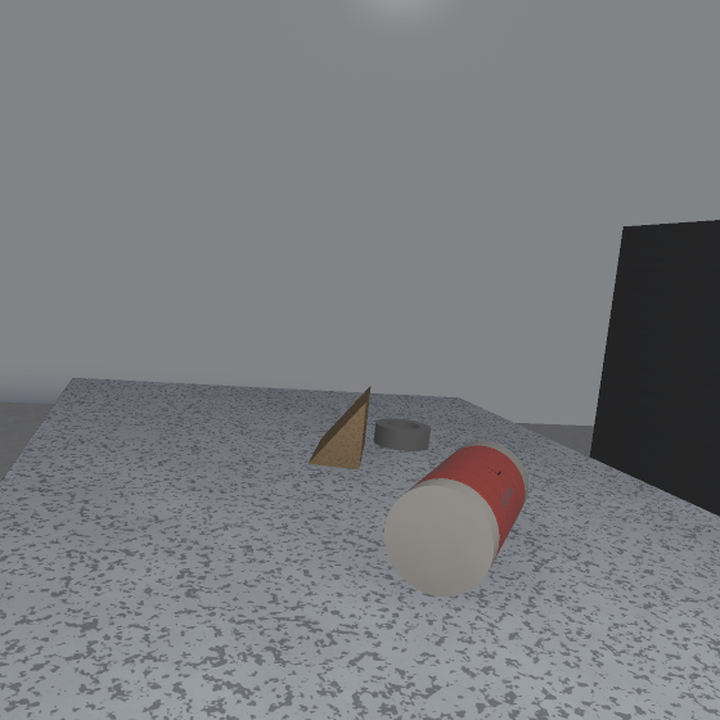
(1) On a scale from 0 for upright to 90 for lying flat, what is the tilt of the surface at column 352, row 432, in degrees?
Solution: 0 degrees
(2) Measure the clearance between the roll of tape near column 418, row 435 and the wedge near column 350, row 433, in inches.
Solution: 0.4in
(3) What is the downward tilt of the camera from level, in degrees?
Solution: 7 degrees
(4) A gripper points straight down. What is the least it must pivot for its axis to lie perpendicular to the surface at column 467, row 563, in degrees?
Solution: 90 degrees
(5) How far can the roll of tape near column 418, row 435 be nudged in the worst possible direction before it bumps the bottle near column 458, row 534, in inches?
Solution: 5.2in
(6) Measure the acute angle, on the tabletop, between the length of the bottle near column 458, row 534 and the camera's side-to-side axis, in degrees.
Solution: 68 degrees
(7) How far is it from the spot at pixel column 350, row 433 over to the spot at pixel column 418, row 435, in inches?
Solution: 4.1in
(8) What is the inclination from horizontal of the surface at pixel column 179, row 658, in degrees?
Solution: 0 degrees
